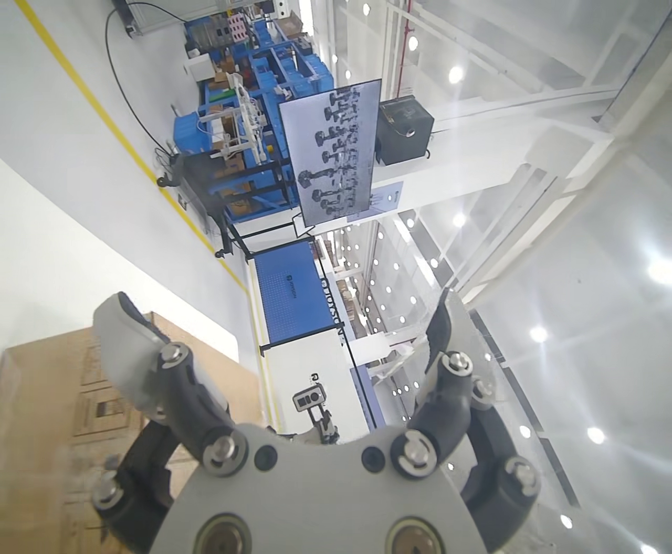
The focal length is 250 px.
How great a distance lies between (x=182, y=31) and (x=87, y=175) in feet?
14.838

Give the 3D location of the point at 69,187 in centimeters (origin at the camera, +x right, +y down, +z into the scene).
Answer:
(-111.4, -41.6, 103.5)

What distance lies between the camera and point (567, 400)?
3558mm

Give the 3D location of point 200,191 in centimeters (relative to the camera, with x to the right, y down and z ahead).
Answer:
(-114.8, -85.4, 236.1)

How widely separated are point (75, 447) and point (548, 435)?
19.136ft

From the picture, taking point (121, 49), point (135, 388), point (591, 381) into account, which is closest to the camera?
point (135, 388)

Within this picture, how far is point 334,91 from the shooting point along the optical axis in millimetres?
1768

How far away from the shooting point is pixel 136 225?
1471 mm

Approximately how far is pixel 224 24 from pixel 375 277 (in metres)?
5.899

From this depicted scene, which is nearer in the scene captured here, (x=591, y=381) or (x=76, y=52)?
(x=76, y=52)

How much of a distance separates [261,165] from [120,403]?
8.312ft

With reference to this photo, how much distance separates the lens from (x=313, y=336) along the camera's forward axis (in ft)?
10.580

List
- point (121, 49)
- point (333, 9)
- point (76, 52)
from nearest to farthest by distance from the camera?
point (76, 52)
point (121, 49)
point (333, 9)

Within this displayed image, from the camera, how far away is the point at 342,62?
523.5 cm

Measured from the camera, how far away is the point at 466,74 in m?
3.872

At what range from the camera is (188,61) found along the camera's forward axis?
11.754 ft

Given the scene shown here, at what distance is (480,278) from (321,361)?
3.839 m

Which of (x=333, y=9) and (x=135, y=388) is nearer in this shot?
(x=135, y=388)

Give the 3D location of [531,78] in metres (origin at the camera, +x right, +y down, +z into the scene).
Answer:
(3.070, -2.957, 3.343)

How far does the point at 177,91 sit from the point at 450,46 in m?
4.243

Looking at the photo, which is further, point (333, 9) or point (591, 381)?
point (333, 9)

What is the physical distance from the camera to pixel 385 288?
22.146 ft

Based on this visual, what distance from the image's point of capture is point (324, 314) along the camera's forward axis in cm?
335.1
